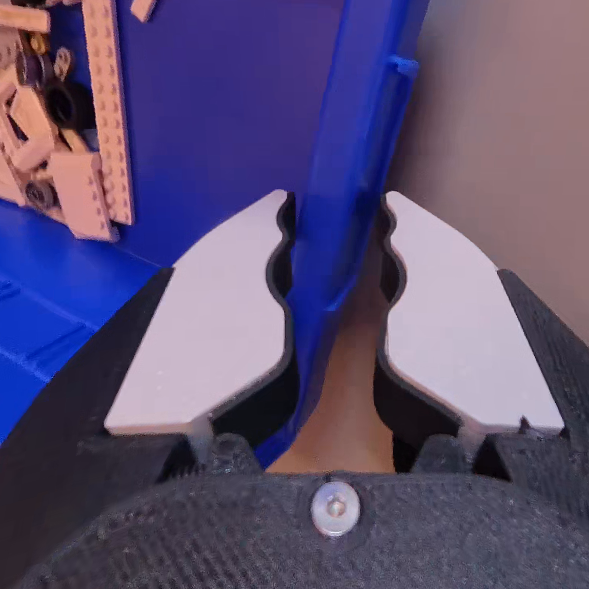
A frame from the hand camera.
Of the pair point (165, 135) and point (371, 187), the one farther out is point (165, 135).
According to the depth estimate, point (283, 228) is 11 centimetres from the camera.
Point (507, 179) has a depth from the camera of 13 centimetres.
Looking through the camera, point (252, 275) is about 9 centimetres away.
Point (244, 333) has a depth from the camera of 8 centimetres.
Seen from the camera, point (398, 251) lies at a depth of 10 centimetres.
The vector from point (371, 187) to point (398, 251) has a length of 4 centimetres.
